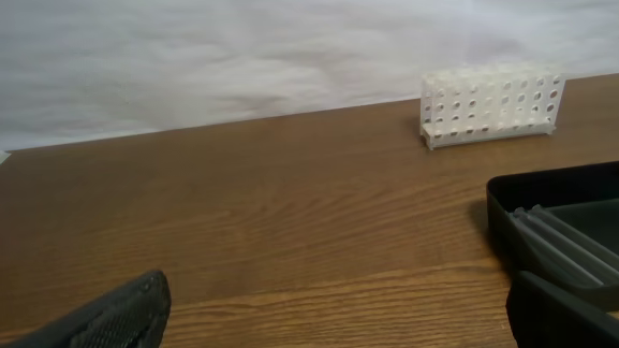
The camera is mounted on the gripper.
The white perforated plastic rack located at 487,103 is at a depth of 452 mm.
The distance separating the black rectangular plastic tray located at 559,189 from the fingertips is 332 mm.
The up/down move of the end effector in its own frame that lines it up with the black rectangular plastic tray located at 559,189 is 101 mm down.
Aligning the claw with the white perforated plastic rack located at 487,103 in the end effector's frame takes 186 mm right and 55 mm down.
